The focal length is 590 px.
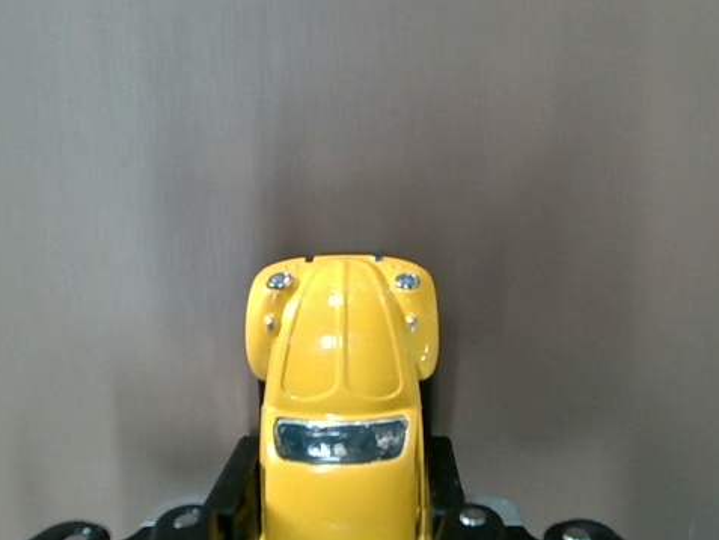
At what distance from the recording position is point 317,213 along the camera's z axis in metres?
0.149

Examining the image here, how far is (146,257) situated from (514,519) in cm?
11.4

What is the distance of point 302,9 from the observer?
0.141 m

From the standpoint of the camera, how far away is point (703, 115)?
152 mm

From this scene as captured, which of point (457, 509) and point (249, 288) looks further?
point (249, 288)

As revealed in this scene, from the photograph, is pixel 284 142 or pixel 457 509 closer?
pixel 457 509

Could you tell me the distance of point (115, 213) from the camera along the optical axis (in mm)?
145

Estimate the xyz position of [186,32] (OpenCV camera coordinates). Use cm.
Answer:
(-4.2, -5.7, 14.0)

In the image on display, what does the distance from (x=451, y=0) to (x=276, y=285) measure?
8.3 cm

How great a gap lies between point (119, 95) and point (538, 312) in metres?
0.121

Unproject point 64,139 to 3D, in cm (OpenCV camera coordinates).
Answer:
(-7.1, -3.2, 14.1)

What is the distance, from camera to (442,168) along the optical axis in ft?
0.489

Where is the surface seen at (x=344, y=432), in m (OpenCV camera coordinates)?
(-0.003, 0.035, 0.130)

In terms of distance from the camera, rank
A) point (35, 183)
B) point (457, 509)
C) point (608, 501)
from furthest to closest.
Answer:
point (608, 501), point (35, 183), point (457, 509)

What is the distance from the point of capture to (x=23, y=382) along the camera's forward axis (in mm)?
151

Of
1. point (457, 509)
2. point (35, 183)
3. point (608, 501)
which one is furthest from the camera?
point (608, 501)

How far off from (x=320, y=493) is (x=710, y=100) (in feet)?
0.464

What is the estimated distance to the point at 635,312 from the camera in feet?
0.522

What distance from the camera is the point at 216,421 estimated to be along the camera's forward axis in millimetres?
156

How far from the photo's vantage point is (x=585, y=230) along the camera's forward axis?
154 mm

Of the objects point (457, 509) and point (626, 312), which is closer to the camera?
point (457, 509)
